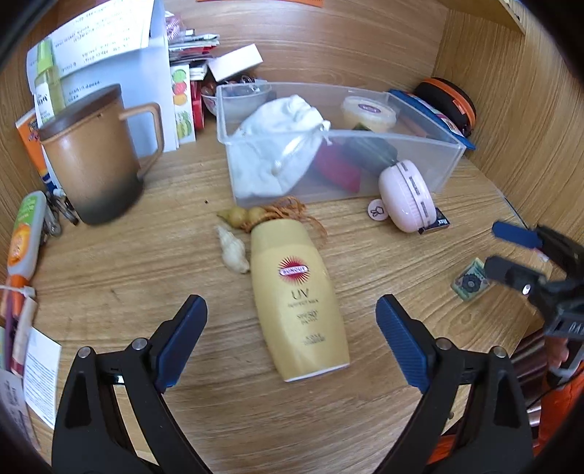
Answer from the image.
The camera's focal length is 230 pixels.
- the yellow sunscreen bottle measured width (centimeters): 4.6
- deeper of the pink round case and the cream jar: cream jar
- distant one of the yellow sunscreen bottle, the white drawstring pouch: white drawstring pouch
